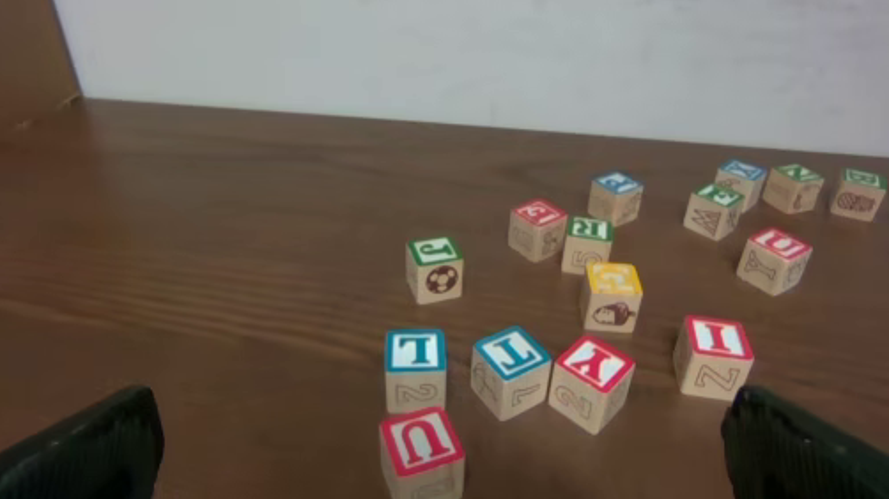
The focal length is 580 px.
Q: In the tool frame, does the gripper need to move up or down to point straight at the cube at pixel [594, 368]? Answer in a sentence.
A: To aim directly at the cube at pixel [594, 368], the end effector must shift, in its own frame, down.
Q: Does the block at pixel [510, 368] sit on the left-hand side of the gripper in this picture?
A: Nope.
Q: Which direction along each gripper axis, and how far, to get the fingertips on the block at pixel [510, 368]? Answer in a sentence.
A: In the gripper's frame, the offset from the fingertips to the block at pixel [510, 368] is 37 millimeters right, 120 millimeters down and 152 millimeters forward.
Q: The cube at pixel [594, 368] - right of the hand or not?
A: Yep.
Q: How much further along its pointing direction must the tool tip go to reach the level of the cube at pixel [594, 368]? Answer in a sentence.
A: Counting only the direction the gripper points, the cube at pixel [594, 368] is ahead of the jaw tips by 151 millimeters.
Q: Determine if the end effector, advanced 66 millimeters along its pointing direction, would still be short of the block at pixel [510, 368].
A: Yep.
